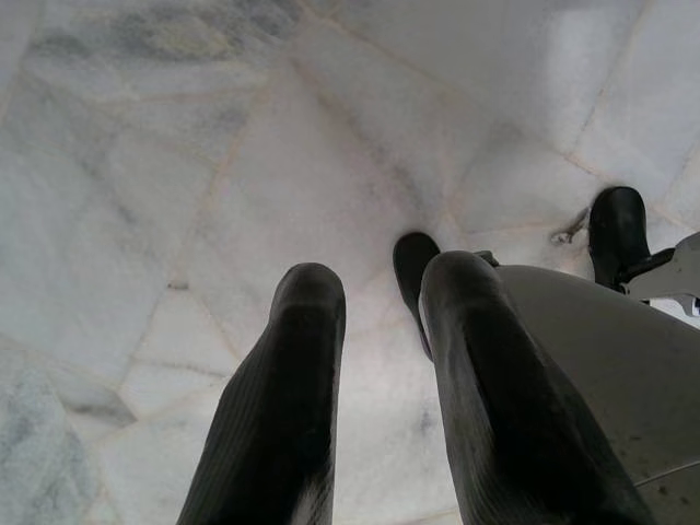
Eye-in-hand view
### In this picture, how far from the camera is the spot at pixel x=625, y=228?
560 mm

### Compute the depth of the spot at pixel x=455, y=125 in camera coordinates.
596 mm

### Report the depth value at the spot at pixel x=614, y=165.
596 mm

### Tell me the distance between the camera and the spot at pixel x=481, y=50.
584 mm

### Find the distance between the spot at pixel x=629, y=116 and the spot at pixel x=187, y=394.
734 mm

